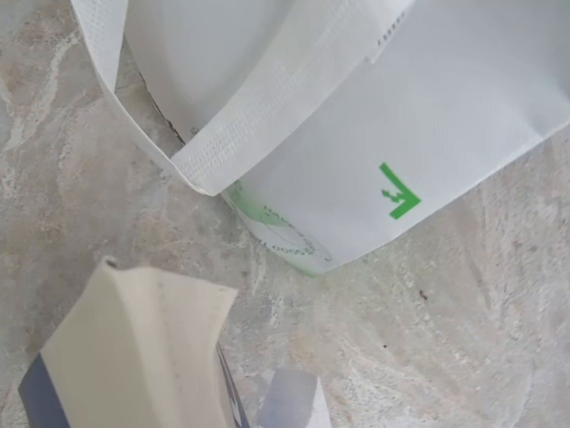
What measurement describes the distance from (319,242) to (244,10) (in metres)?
0.11

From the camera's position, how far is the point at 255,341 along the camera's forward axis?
33.6 cm

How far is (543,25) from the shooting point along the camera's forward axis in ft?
0.39

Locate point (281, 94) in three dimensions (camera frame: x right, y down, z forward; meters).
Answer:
(-0.002, -0.037, 0.188)

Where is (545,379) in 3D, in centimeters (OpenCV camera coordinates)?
(18.8, 11.6, 37.8)

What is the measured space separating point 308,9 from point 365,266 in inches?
9.13

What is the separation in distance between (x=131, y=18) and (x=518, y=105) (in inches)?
6.33

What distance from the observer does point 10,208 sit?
1.056 feet

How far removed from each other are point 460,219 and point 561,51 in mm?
285

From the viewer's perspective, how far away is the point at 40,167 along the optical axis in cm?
33.3

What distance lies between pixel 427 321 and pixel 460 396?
55 millimetres

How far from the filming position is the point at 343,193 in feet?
0.69

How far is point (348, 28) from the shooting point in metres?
0.15

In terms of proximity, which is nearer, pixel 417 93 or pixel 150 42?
pixel 417 93

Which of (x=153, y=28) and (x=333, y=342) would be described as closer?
(x=153, y=28)

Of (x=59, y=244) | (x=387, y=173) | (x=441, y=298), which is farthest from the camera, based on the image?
(x=441, y=298)

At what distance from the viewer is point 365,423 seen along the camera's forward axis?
33.9cm

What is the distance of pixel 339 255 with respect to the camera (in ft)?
0.85

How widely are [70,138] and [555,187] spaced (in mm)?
355

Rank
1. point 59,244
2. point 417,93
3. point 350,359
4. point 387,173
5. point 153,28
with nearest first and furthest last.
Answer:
point 417,93 < point 387,173 < point 153,28 < point 59,244 < point 350,359

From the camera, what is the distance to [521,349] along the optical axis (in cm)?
38.0

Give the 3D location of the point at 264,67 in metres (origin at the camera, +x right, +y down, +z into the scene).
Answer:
(-0.008, -0.045, 0.189)
